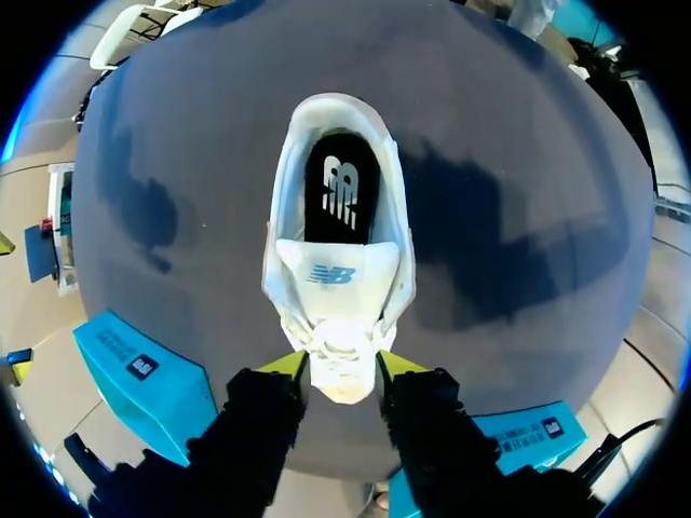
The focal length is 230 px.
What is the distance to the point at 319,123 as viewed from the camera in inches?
4.38

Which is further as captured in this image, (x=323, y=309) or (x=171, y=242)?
(x=171, y=242)

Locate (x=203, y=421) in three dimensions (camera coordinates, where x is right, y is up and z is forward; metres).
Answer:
(-0.261, -0.294, 0.290)

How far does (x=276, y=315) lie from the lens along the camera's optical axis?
10.35 inches

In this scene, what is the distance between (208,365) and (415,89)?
482 millimetres

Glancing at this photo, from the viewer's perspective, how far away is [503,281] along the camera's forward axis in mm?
222

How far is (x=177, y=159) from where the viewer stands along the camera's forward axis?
0.738 feet

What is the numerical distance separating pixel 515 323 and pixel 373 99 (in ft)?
1.050

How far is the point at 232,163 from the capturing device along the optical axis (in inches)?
8.72

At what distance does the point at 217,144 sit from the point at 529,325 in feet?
1.543

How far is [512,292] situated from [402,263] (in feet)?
0.678

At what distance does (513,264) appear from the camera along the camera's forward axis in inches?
8.48

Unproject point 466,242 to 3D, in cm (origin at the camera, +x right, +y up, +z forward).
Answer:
(13.1, 2.3, 21.7)

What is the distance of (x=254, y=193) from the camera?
228 millimetres

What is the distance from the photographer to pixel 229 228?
0.792 feet

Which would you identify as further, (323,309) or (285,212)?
(285,212)

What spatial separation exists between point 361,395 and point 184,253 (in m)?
0.284

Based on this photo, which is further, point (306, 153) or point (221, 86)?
point (221, 86)

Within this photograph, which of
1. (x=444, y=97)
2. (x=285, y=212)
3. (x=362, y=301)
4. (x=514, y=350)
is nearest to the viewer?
(x=362, y=301)

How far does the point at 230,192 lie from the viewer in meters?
0.231

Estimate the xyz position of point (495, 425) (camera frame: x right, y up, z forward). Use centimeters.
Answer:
(26.1, -27.8, 25.2)

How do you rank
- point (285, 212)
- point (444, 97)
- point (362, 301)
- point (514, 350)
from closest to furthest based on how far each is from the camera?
1. point (362, 301)
2. point (285, 212)
3. point (444, 97)
4. point (514, 350)

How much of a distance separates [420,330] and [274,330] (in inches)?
6.97
